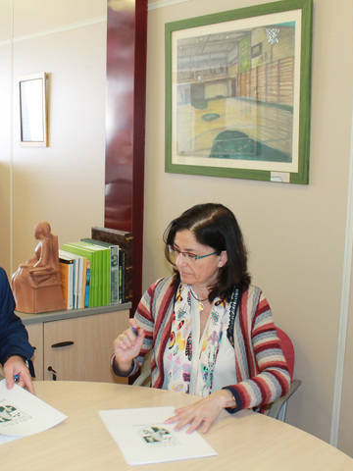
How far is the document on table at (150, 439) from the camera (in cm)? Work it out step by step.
Edge pixels: (99, 413), (216, 453)
Physical size ~ 34.8 cm
Size in the image = sqrt((216 - 99)**2 + (453 - 413)**2) = 124 px
Focal length ~ 630 px
Distance from the camera = focal length * physical size / size in the image = 630 * 34.8 / 124 = 176.8 cm
